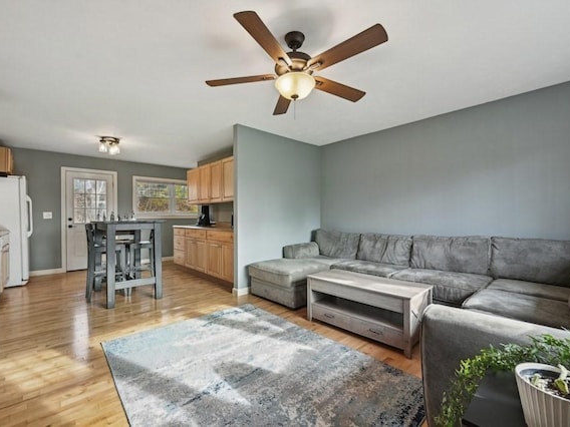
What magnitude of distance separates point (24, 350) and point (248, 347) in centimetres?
192

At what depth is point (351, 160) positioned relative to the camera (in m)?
4.60

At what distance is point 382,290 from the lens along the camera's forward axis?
8.01 feet

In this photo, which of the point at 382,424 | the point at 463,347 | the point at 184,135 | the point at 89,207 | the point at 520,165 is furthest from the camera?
the point at 89,207

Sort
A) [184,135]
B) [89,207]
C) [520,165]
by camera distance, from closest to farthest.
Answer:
[520,165] → [184,135] → [89,207]

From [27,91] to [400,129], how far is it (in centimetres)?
457

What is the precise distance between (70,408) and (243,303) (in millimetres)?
2052

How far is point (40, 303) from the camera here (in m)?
3.41

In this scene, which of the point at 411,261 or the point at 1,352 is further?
the point at 411,261

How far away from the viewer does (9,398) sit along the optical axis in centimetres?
167

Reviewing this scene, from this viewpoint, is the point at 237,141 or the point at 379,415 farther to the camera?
the point at 237,141

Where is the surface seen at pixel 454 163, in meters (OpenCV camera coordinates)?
(2.19, -0.64, 3.51)

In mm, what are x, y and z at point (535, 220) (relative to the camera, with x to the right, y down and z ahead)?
(2713, 70, 2959)

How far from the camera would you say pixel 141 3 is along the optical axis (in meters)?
1.61

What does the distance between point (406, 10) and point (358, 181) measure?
2913 mm

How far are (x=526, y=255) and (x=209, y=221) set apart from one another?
495cm

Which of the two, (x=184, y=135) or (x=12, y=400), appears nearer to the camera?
(x=12, y=400)

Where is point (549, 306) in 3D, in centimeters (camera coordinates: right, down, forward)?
(201, 71, 208)

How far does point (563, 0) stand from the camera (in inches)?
66.0

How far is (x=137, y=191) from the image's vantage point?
6.25m

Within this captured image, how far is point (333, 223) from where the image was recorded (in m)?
4.86

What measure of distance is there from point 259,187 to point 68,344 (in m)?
2.79

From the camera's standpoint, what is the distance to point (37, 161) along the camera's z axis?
5.02 metres
